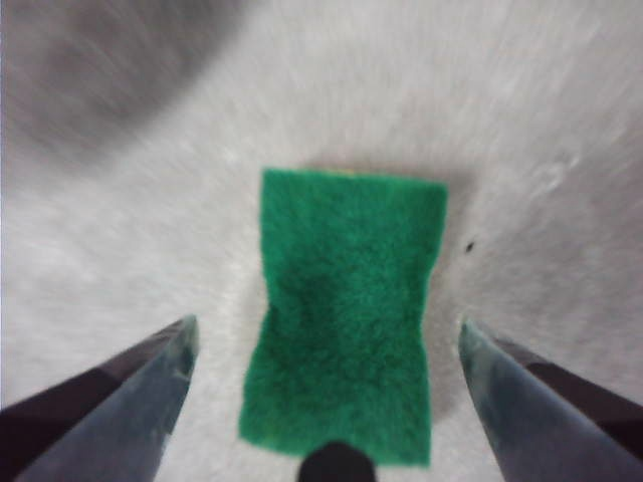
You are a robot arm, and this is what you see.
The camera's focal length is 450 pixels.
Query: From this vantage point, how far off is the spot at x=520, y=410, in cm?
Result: Maybe 10 centimetres.
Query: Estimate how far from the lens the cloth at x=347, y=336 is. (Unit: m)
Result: 0.16 metres.
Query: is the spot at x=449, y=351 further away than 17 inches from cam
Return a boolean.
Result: false
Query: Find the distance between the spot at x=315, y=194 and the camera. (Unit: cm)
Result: The depth is 16 centimetres.
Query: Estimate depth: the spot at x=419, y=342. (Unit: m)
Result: Maybe 0.16 metres.
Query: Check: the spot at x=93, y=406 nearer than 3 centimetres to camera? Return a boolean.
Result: false
